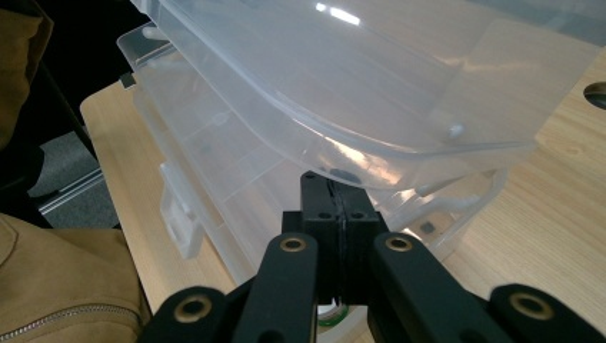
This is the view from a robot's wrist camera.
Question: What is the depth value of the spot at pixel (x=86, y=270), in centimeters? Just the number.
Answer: 27.4

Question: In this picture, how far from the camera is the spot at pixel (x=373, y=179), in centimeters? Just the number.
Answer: 12.1

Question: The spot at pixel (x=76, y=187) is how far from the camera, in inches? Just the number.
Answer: 49.3

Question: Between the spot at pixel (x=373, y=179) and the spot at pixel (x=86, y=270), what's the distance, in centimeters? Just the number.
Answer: 28.1

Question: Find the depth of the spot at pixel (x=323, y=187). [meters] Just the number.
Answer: 0.099

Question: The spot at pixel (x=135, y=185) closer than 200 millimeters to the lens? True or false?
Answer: false

